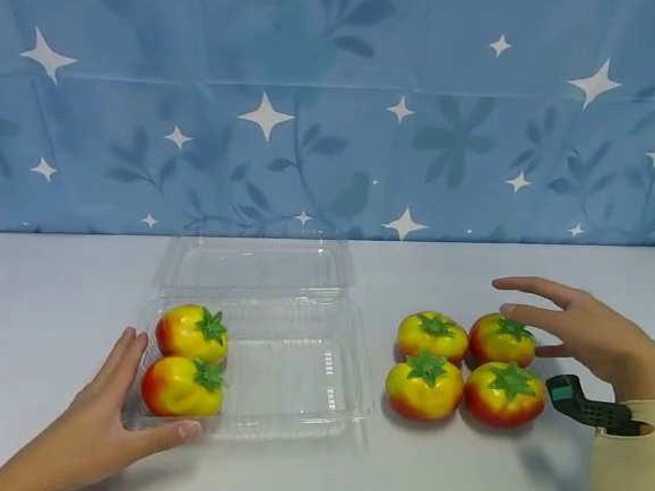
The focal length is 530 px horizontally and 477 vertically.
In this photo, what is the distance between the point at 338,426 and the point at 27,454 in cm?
26.0

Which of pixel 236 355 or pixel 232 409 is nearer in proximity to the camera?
pixel 232 409

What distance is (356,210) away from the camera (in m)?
0.73

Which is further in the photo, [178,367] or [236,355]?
[236,355]

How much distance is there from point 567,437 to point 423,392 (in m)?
0.16

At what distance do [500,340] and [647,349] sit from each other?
0.14m

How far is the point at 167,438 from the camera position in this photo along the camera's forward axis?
16.61 inches

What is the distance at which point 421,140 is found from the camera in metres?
0.66

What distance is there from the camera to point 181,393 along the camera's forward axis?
449 mm

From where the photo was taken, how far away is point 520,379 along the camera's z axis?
0.49 metres

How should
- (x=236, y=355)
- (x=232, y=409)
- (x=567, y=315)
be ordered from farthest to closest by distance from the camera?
(x=236, y=355), (x=232, y=409), (x=567, y=315)

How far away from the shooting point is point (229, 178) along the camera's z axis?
695 millimetres

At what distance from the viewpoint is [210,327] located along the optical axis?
1.736ft

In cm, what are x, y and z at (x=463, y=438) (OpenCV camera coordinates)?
(13.1, 20.8, 49.6)

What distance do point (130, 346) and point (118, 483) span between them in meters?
0.13

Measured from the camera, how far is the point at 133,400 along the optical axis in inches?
19.98

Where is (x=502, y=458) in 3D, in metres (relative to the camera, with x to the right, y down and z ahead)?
(0.165, 0.222, 0.479)

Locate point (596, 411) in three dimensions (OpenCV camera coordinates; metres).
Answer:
(0.211, 0.145, 0.401)

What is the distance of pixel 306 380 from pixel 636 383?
1.004ft

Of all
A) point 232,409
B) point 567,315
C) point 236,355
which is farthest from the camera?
point 236,355

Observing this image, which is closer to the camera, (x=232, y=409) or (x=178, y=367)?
(x=178, y=367)

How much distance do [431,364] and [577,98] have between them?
392 millimetres

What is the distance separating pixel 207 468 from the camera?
46.3cm
